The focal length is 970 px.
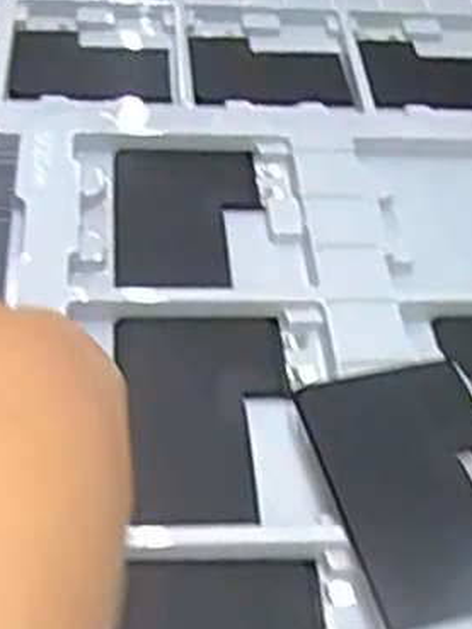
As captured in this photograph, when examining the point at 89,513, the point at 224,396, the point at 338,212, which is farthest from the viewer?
the point at 338,212

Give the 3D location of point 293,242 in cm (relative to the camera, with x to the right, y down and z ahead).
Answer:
(2.4, -3.1, 41.3)

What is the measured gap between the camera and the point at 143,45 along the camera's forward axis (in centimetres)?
54.7

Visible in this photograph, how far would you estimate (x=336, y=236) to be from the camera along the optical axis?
405mm

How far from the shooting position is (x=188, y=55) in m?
0.548

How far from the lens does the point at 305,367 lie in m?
0.377

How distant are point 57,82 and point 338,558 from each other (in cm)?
30.6

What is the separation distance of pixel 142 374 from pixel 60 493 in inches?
3.98

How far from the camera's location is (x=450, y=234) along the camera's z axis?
42.5 centimetres

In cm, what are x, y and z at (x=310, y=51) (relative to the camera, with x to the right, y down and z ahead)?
(4.4, -15.5, 56.3)

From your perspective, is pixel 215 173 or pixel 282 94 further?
pixel 282 94

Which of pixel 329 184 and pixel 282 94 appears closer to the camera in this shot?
pixel 329 184

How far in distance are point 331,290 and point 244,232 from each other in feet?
0.164

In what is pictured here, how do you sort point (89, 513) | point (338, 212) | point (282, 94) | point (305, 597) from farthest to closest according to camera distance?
1. point (282, 94)
2. point (338, 212)
3. point (305, 597)
4. point (89, 513)

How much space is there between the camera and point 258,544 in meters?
0.319

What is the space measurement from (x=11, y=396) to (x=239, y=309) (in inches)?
5.73

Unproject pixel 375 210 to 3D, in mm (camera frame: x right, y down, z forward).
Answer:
(61, -46, 424)

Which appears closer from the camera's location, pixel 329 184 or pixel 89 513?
pixel 89 513

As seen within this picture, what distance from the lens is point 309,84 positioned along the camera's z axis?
1.770ft

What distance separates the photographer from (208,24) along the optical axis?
570mm

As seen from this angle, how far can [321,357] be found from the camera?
379 mm

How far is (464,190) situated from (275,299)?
12.2cm

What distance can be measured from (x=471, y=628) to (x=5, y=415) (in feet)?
0.513
